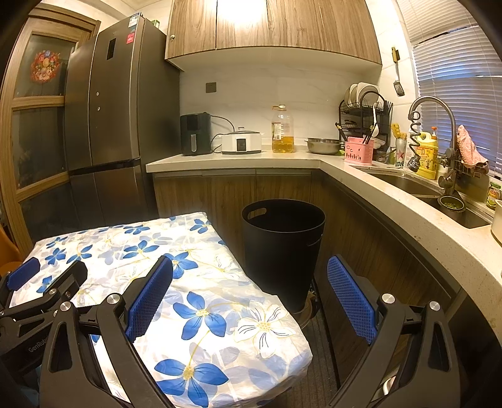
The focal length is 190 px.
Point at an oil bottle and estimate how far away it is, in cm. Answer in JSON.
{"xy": [283, 130], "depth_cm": 124.3}
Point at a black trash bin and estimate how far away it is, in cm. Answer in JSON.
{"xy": [282, 245], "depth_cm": 41.6}
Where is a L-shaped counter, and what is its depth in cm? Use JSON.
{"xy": [376, 188], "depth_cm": 42.2}
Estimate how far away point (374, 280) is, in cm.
43.3
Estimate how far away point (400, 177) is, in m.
0.77
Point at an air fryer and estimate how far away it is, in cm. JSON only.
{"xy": [194, 134], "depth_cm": 123.1}
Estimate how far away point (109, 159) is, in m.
0.89
